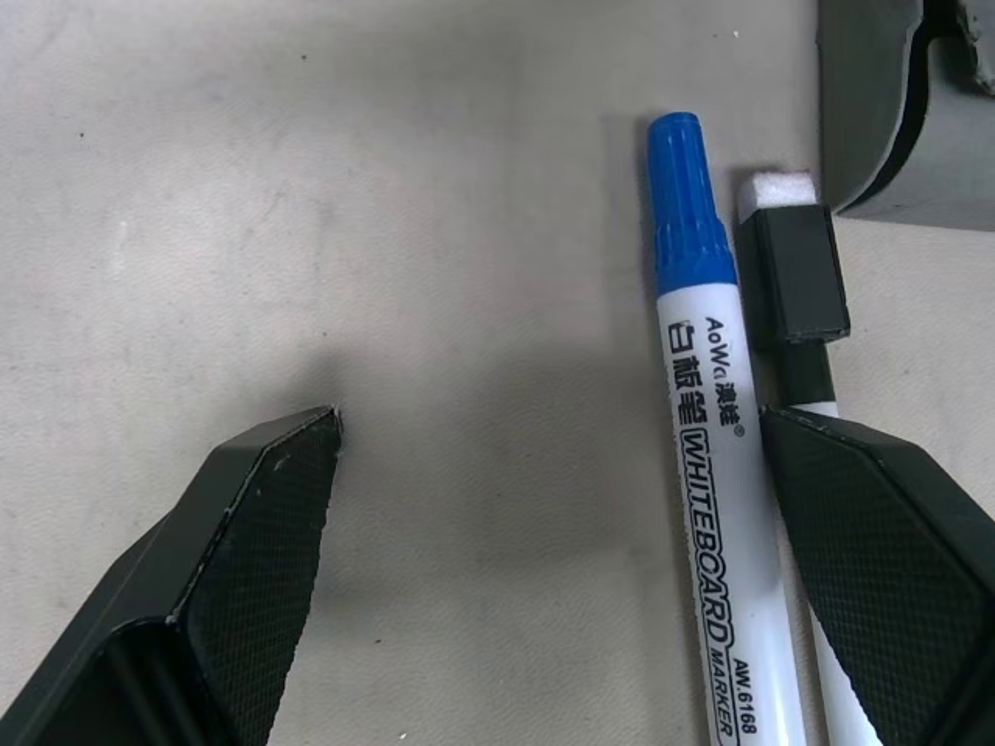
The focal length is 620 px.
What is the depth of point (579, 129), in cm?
11.7
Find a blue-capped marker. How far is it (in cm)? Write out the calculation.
Position in the image: (743, 633)
Endpoints: (675, 437), (758, 426)
Size in the image = √((758 - 675)² + (437 - 426)²) = 84 px
Physical size ≈ 1.3 cm
Distance from the camera = focal length × physical size / size in the image = 620 × 1.3 / 84 = 9.6 cm
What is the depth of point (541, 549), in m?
0.105
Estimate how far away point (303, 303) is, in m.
0.107
